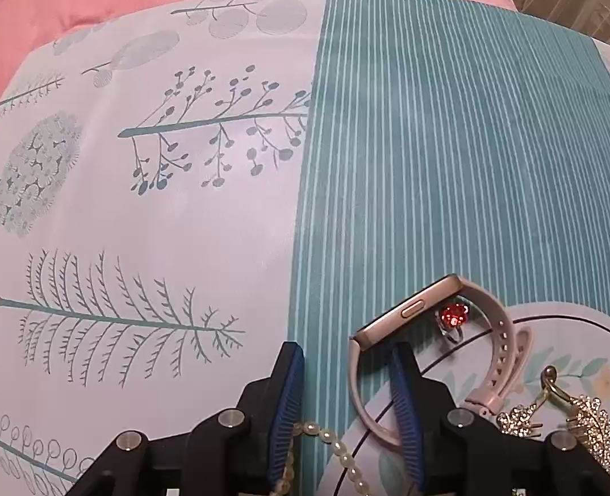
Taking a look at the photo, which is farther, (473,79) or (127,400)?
(473,79)

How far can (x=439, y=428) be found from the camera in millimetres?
71

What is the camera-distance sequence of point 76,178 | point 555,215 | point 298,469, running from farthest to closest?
point 76,178 → point 555,215 → point 298,469

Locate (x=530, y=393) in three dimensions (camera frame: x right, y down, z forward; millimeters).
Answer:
(94, 62, 116)

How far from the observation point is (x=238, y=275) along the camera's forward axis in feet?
0.463

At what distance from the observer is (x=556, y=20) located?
0.769 meters

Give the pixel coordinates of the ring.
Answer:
(452, 320)

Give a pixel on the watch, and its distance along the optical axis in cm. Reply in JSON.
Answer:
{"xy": [408, 320], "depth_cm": 10.9}

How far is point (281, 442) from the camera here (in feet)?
0.253

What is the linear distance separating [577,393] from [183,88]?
25.8 cm

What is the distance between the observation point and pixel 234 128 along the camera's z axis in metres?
0.164

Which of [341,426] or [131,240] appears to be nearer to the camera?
[341,426]

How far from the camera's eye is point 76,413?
0.413 ft

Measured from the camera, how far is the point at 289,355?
11.2 cm

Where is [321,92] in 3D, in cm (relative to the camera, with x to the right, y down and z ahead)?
(0.7, -8.0, 16.9)

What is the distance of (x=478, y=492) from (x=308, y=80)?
0.612ft

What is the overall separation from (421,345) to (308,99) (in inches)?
5.08

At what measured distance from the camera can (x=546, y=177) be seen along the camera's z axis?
0.480ft

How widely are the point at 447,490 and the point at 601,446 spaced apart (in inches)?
4.64
